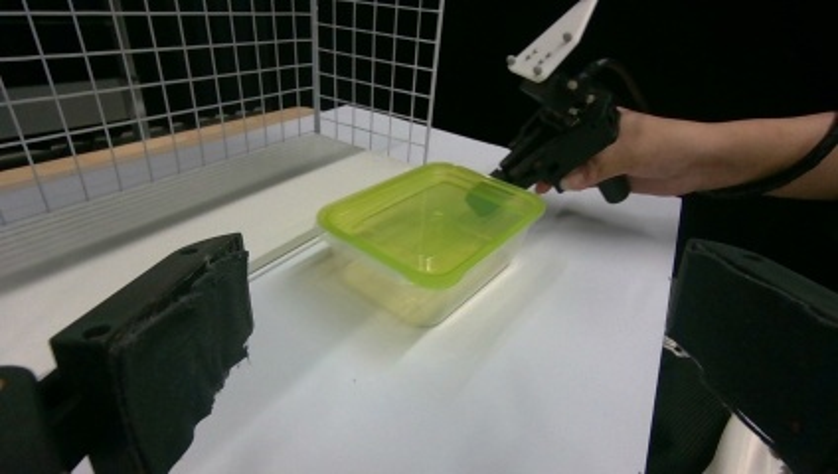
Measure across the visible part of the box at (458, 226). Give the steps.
Real size ≈ 15.5 cm
Edges: (347, 282), (527, 192)
Apparent size = √((527 − 347)² + (282 − 192)²) = 201 px
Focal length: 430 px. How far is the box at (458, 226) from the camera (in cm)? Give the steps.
Distance = focal length × real size ÷ apparent size = 430 × 15.5 ÷ 201 = 33.2 cm
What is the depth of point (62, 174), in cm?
38.5
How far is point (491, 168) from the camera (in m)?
0.523
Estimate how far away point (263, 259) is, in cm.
29.9
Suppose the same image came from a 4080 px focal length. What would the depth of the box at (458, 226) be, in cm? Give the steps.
Distance = focal length × real size ÷ apparent size = 4080 × 15.5 ÷ 201 = 314.6 cm
